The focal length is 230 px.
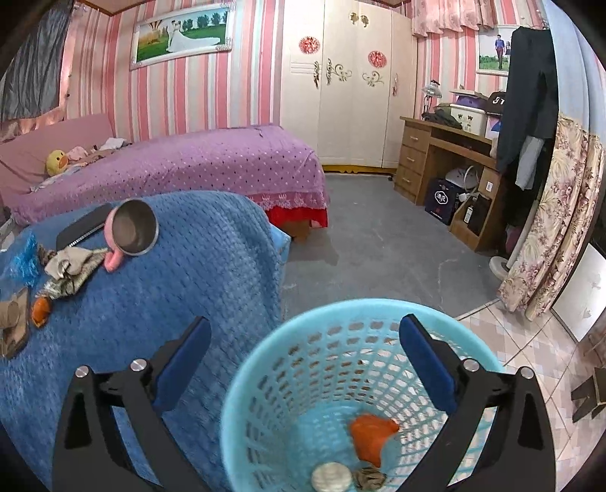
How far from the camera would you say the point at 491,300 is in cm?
87.5

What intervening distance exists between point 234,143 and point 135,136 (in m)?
2.240

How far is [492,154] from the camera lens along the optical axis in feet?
2.991

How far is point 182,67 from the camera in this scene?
185.9cm

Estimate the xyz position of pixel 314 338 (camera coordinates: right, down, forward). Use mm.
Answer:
(11, 89, 217)

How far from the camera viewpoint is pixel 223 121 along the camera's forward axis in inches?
94.84

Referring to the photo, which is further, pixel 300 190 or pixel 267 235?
pixel 300 190

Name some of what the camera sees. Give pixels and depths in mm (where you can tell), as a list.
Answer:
- brown scrap [369,480]
- wooden desk [447,167]: 1632 mm
- light blue basket [265,378]: 178 mm
- orange peel [372,433]: 241 mm

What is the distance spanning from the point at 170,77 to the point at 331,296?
2.985 meters

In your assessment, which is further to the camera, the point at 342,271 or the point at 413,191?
the point at 413,191

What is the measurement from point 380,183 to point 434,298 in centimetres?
163.8

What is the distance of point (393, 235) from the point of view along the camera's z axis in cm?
136.2

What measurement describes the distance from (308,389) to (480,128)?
6.583 feet

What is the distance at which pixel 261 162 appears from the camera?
0.925 metres

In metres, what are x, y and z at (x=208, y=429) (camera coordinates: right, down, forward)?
(-0.066, 0.126, 0.116)

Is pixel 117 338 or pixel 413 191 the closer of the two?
pixel 117 338

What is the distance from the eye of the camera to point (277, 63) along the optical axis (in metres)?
2.125

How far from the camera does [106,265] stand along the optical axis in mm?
232
